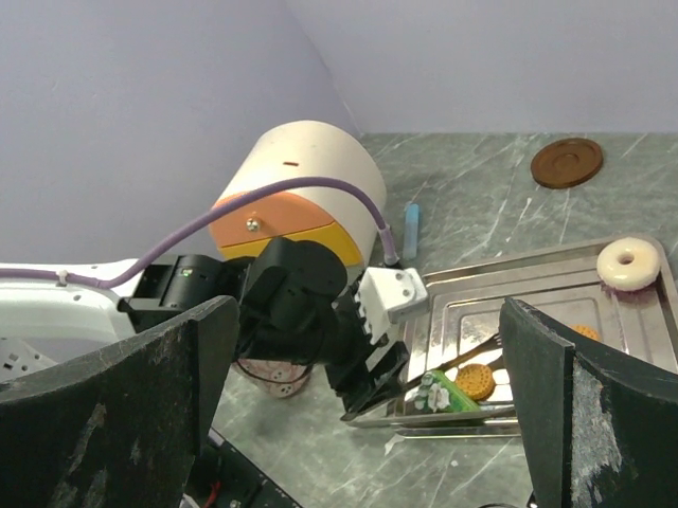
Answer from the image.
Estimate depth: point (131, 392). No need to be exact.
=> The depth is 9 cm.
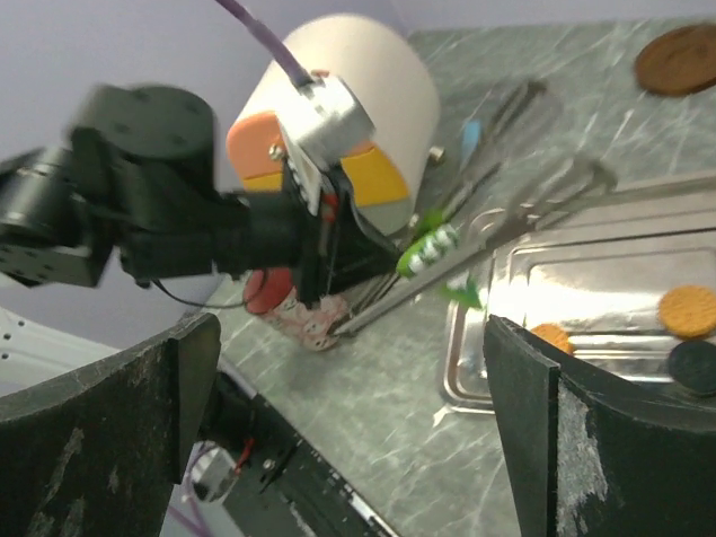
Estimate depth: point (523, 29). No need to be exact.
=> The depth is 77 cm.
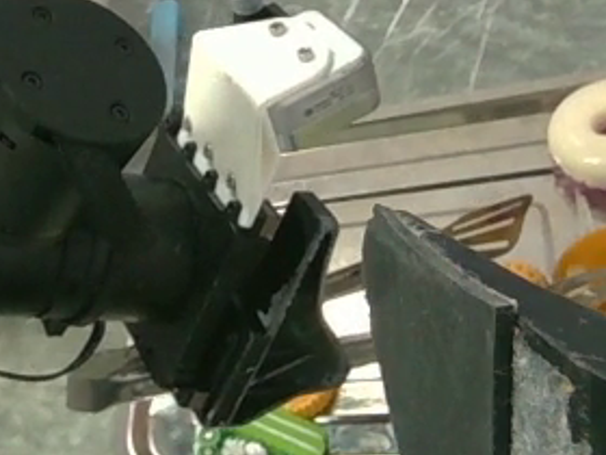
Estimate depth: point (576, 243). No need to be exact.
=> The depth is 55 cm.
